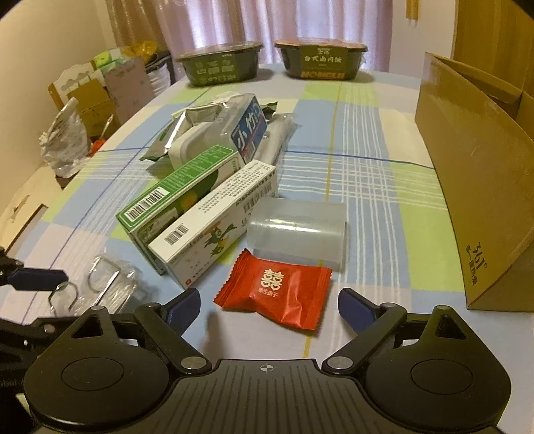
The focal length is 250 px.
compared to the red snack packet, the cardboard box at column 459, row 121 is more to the right in this shot.
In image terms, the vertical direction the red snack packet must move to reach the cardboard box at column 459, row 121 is up.
